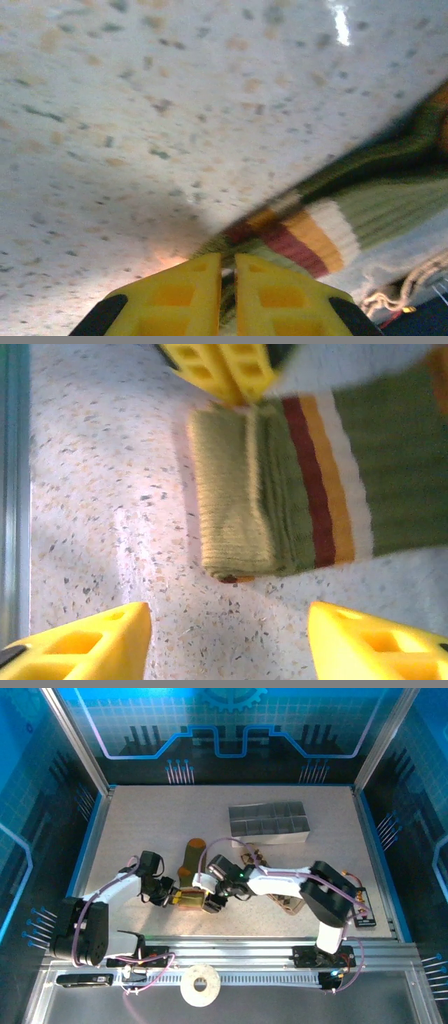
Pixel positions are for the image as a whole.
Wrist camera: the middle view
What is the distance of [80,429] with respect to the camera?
0.163 metres

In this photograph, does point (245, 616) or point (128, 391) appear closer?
point (245, 616)

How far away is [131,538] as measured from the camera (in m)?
0.148

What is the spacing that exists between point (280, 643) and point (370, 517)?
77 mm

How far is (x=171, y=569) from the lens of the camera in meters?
0.143

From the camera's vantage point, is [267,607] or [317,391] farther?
[317,391]

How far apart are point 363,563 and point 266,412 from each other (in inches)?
3.56

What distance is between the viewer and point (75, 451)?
0.161 meters

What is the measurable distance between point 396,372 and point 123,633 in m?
0.187

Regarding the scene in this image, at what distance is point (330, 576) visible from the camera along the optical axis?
136 mm

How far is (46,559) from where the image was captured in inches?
5.88

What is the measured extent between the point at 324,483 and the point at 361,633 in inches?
3.39

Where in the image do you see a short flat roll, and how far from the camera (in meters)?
[234,508], 0.126 meters

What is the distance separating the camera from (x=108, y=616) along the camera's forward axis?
0.080 meters

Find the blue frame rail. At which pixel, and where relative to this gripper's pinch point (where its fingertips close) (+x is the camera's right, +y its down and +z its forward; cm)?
[10,484], offset (-12.8, -5.3, 6.7)

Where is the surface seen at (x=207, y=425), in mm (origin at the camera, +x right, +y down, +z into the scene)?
(-9, -45, 137)

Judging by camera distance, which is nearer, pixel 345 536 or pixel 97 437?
pixel 345 536

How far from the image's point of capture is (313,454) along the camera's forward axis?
14.3 centimetres

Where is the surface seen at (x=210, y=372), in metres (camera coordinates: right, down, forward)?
(-0.007, -0.065, 0.124)
